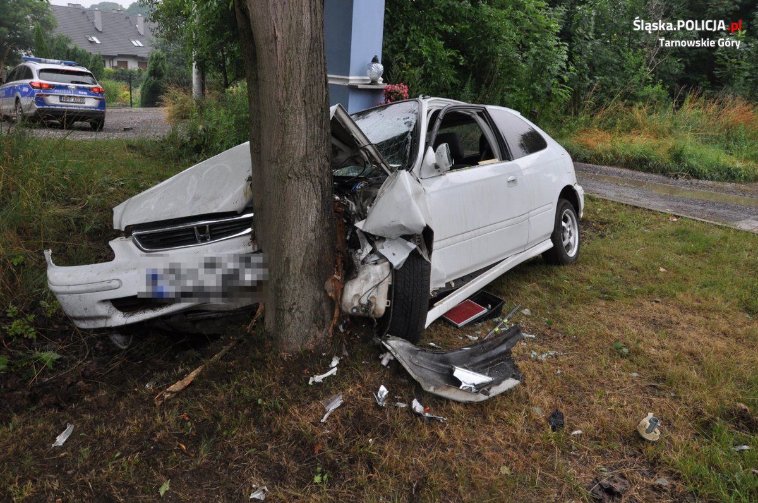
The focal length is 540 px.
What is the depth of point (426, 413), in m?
2.865
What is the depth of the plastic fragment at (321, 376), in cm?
299.4
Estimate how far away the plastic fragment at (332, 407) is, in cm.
285.4
